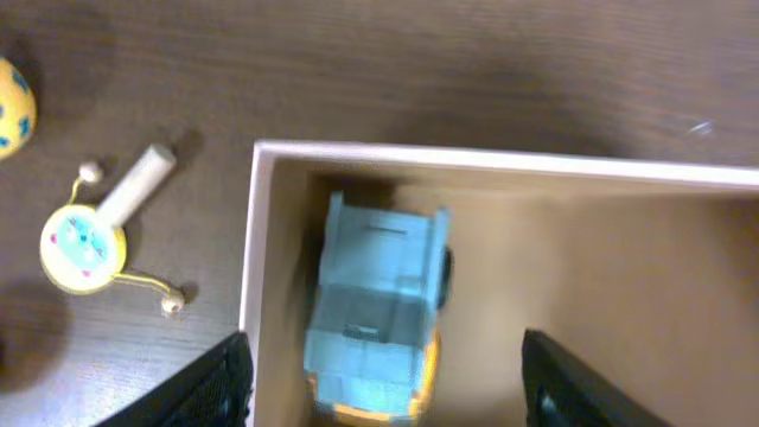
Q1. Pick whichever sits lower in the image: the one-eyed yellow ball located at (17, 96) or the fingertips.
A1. The fingertips.

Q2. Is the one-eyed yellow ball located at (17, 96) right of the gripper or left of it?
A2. Left.

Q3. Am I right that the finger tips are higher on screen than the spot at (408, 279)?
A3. No.

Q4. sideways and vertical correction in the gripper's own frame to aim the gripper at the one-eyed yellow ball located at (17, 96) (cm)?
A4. Left 20.1 cm, up 4.1 cm.

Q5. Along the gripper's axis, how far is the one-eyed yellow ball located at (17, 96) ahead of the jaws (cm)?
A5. ~14.7 cm.

